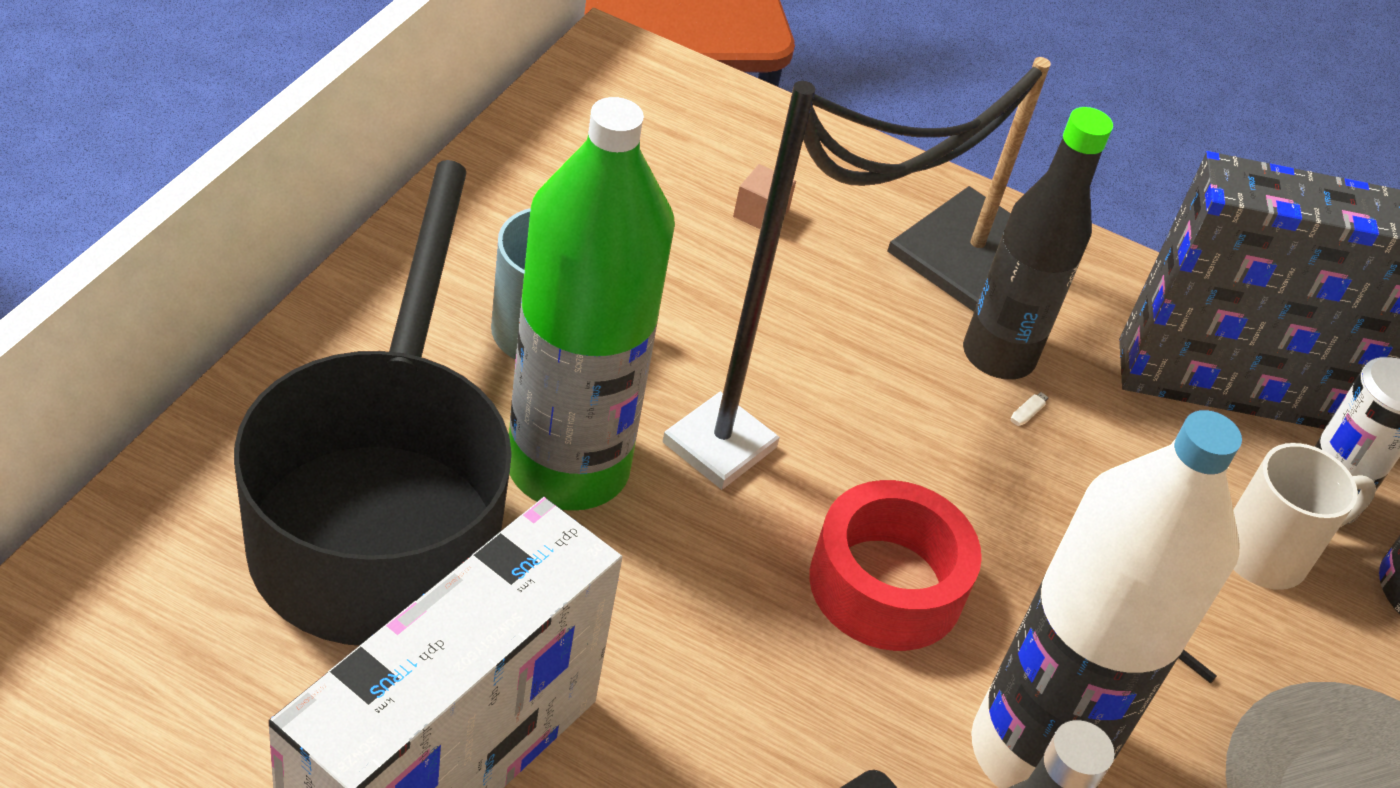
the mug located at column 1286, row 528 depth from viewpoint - 118.1 centimeters.
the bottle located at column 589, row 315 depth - 104.2 centimeters.
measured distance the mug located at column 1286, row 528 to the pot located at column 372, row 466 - 62.9 centimeters.
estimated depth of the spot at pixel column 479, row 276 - 132.2 centimeters.
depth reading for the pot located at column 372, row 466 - 117.7 centimeters.
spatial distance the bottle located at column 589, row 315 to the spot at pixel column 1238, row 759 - 50.4 centimeters.
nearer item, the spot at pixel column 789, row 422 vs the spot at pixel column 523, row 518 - The spot at pixel column 523, row 518.
